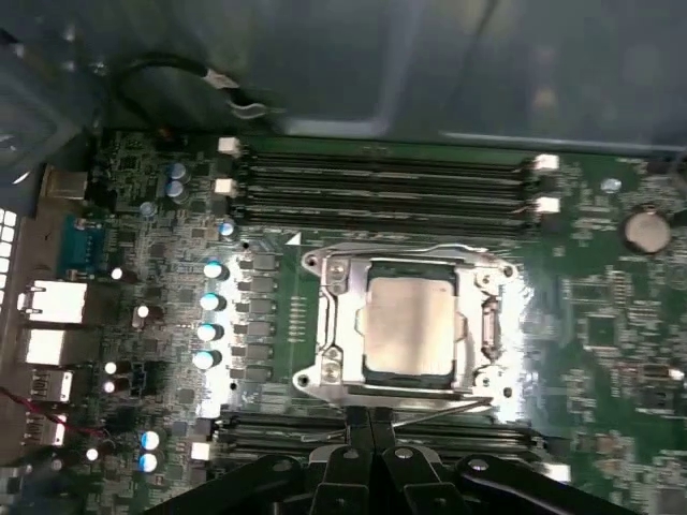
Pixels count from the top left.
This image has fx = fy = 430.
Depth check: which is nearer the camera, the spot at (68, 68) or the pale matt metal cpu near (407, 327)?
spot at (68, 68)

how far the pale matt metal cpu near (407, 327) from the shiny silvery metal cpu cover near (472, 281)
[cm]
3.8

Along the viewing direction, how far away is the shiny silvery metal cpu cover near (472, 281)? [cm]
19.7

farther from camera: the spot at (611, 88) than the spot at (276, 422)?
no

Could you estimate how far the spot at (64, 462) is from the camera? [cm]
18.4

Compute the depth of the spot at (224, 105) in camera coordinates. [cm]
19.1

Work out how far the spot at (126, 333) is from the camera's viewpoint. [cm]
19.9

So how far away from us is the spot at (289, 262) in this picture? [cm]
20.4

